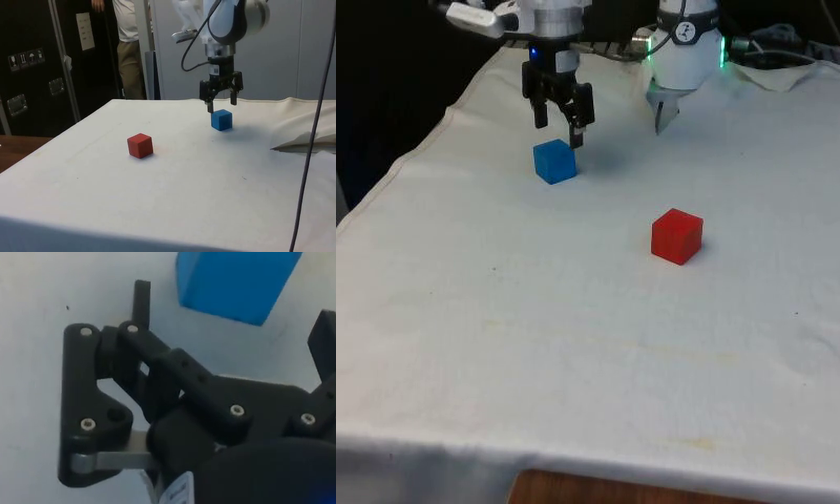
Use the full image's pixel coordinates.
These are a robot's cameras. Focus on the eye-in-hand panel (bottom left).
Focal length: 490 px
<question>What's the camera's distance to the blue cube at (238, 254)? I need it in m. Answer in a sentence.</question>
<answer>The distance between the lens and the blue cube at (238, 254) is 0.241 metres.</answer>
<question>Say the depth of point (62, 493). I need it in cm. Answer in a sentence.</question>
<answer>Along the camera's viewing axis, point (62, 493) is 44.0 centimetres out.</answer>
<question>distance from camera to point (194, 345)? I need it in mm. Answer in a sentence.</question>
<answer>From the lens, point (194, 345) is about 340 millimetres away.</answer>
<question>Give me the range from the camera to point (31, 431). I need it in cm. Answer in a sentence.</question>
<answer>Point (31, 431) appears at a camera distance of 38.8 centimetres.</answer>
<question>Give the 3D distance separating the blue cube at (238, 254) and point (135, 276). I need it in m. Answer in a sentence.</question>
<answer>Measured in 3D, the distance from the blue cube at (238, 254) to point (135, 276) is 0.084 metres.</answer>
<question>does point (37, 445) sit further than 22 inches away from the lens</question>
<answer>no</answer>
